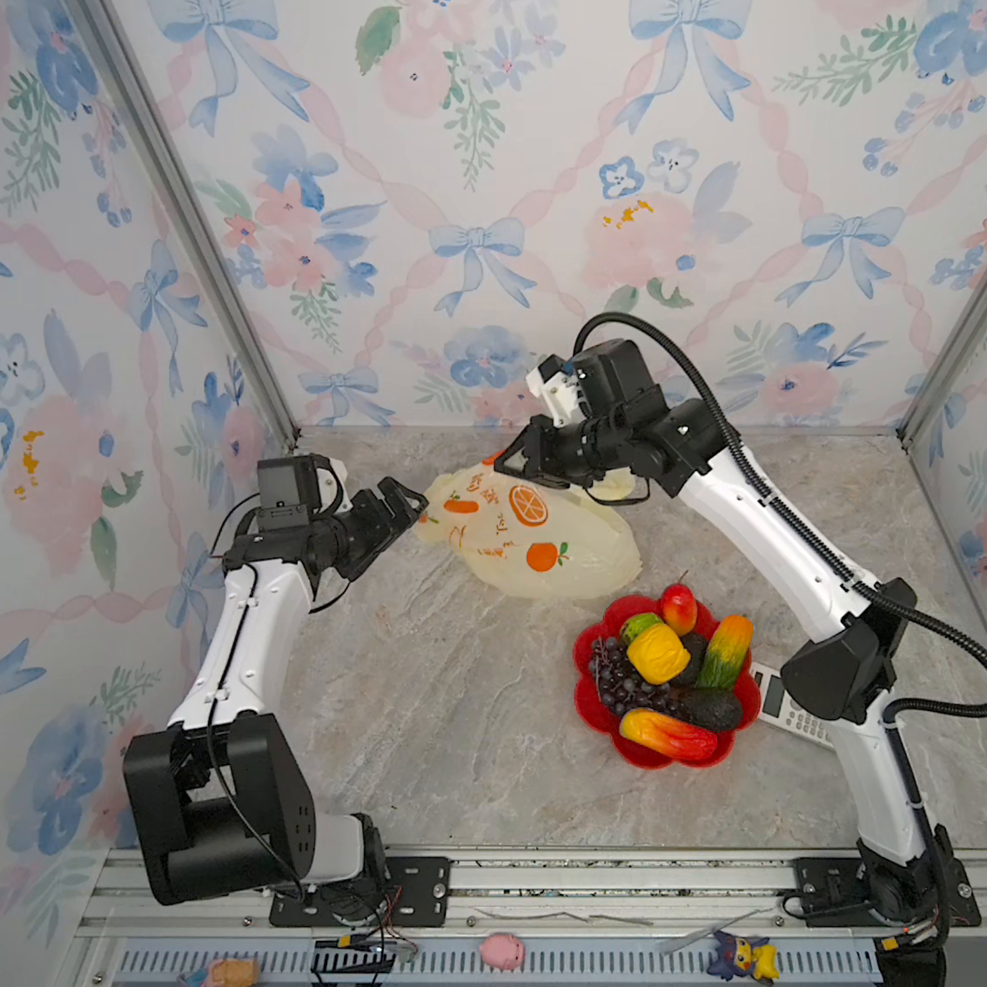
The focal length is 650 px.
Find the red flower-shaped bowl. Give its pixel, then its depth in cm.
(589, 707), 86.6 cm
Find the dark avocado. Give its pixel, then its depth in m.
(715, 708), 0.829 m
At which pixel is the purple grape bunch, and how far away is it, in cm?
(618, 681), 88.3 cm
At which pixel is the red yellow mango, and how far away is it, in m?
(658, 731), 0.810 m
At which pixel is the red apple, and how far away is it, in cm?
(680, 605), 92.3 cm
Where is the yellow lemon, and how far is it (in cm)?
(659, 655), 83.3 cm
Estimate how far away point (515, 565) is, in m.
0.84
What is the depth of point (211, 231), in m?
0.97
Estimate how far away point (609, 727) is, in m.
0.84
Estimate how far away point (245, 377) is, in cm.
113.4
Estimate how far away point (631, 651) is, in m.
0.87
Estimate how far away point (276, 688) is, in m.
0.49
